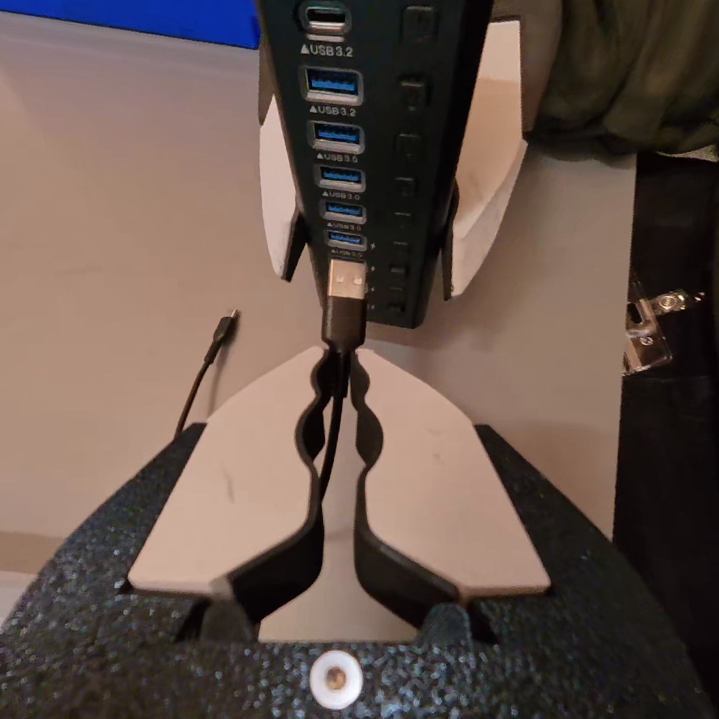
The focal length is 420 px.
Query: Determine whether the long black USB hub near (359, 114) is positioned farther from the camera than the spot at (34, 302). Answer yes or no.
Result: No
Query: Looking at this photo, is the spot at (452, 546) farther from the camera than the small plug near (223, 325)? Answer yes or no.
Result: No
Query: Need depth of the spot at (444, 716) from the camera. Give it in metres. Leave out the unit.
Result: 0.044
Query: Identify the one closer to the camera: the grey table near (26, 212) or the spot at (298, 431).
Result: spot at (298, 431)
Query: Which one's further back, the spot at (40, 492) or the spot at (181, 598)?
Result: spot at (40, 492)
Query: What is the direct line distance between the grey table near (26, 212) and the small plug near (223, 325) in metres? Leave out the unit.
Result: 0.172
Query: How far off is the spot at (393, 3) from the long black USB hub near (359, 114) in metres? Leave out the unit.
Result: 0.024
